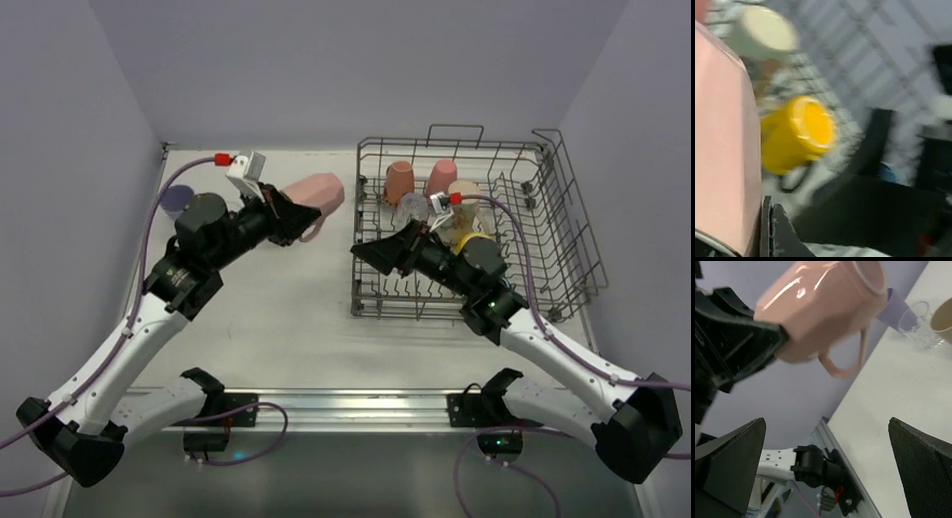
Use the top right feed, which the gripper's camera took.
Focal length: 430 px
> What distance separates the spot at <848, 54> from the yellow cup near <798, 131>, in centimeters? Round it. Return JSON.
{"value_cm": 39}
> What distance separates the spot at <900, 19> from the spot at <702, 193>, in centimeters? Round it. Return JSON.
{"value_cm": 75}
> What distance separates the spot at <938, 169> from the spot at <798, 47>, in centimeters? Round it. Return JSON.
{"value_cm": 63}
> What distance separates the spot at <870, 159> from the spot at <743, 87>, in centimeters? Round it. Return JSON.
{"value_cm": 15}
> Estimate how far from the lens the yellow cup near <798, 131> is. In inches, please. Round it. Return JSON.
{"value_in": 21}
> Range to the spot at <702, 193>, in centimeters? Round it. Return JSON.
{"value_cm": 10}
